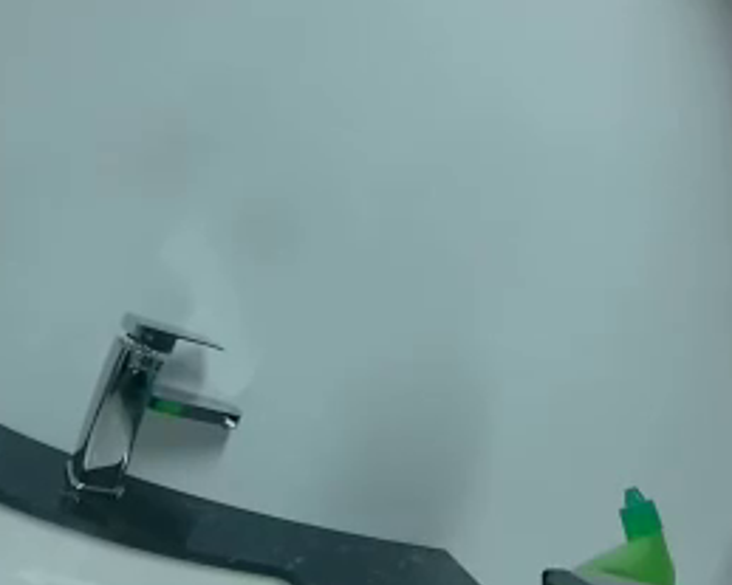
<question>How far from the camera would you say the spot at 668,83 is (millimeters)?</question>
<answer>745</answer>
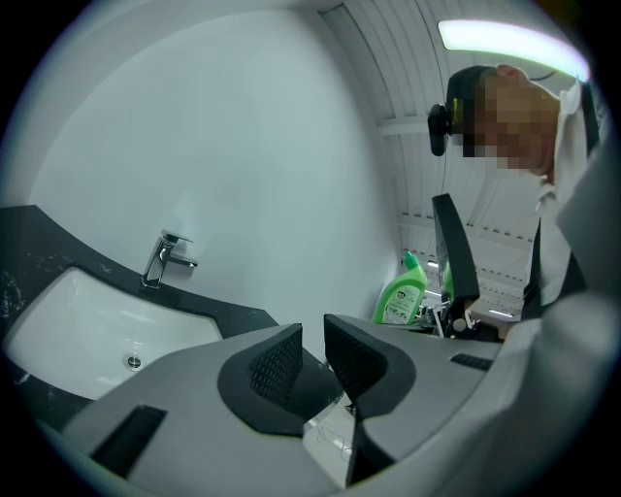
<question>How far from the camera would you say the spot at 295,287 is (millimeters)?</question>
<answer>830</answer>
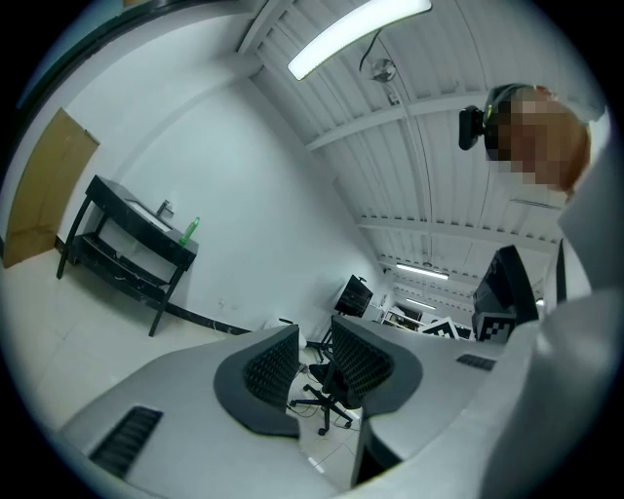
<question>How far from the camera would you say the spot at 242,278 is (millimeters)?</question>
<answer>1644</answer>
